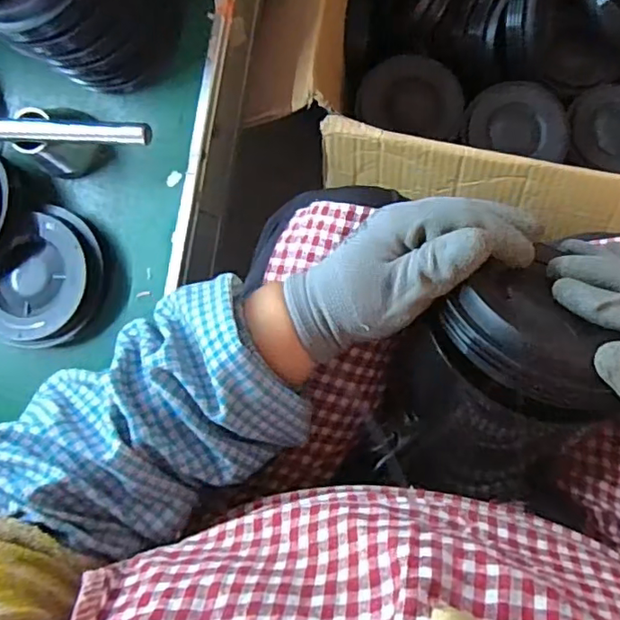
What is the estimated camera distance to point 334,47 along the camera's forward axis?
22.46 inches

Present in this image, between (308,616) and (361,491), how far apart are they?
0.301 feet

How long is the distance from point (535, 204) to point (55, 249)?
429 mm

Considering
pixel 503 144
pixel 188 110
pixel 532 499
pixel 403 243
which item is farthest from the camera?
pixel 503 144

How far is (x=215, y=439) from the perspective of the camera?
1.053 feet

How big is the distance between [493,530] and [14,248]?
17.26 inches

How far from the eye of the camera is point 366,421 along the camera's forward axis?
0.391 meters

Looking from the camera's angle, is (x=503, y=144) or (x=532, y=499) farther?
(x=503, y=144)

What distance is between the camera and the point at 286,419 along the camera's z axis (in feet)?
1.065

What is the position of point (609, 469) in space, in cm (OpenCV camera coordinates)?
(19.5, 10.0, 35.7)

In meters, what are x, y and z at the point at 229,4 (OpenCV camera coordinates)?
(-0.072, -0.284, 0.497)

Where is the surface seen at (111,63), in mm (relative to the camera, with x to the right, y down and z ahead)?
(-166, -216, 484)

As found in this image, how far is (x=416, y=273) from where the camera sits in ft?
0.960

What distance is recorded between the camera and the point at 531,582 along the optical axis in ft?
0.776

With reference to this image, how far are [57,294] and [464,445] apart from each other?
1.210ft

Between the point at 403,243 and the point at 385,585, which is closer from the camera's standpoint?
the point at 385,585

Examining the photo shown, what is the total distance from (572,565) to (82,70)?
0.508 m

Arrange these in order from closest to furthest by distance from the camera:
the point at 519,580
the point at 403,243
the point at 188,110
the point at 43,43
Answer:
1. the point at 519,580
2. the point at 403,243
3. the point at 43,43
4. the point at 188,110

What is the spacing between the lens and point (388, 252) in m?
0.304

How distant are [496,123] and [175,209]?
0.364 meters

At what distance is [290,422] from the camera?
32.6cm

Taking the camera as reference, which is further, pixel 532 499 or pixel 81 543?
pixel 532 499

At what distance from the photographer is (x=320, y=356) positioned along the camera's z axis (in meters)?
0.330
